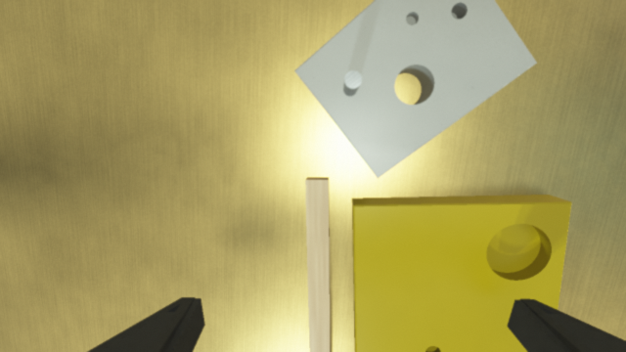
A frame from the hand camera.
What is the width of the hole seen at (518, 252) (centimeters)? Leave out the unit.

2

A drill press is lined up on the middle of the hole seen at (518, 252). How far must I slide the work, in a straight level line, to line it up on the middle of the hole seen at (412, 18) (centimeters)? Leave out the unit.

9

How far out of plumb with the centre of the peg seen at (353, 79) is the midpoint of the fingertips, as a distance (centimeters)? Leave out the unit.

8

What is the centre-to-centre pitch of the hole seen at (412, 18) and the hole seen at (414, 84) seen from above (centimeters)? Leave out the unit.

2

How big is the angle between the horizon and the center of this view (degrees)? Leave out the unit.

78

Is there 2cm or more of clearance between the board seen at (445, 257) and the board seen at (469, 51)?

no

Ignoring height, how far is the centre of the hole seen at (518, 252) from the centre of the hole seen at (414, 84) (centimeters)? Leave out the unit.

8

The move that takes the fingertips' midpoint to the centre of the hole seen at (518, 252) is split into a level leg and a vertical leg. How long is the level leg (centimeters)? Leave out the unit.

6

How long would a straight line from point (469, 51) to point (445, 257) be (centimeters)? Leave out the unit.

8

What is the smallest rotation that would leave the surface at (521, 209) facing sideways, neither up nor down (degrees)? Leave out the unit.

89

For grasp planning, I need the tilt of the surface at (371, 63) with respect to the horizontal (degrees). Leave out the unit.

0

